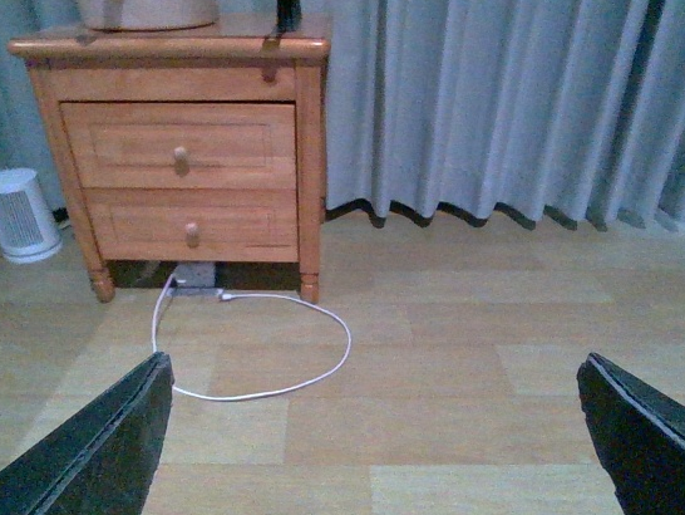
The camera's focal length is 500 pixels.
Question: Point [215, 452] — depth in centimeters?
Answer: 72 cm.

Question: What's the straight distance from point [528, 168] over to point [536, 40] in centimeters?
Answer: 29 cm.

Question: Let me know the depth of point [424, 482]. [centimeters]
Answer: 69 cm.

